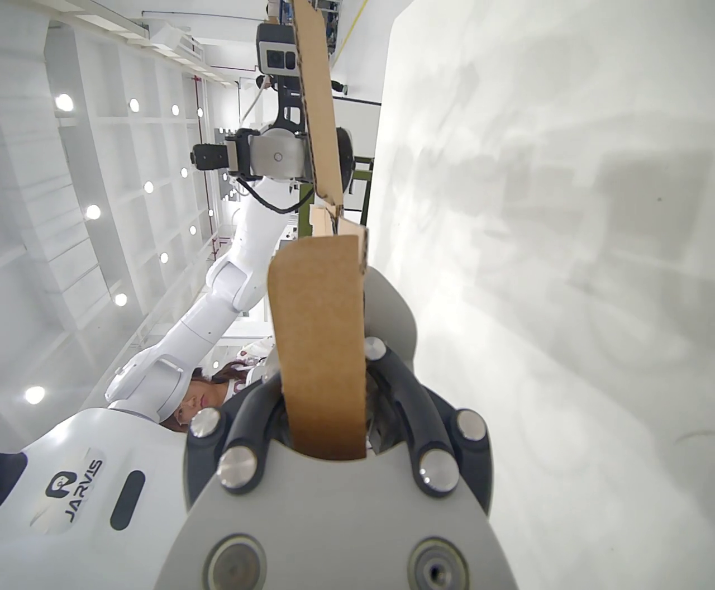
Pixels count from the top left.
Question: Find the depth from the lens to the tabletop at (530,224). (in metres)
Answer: 0.204 metres.

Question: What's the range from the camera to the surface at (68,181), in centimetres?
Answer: 360.6 centimetres.

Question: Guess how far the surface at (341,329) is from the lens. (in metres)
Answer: 0.073 metres.

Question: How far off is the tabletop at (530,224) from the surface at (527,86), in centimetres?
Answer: 11.0 centimetres.

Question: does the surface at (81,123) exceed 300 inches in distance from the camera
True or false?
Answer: False.

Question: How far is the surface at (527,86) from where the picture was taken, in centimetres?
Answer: 20.1 centimetres.

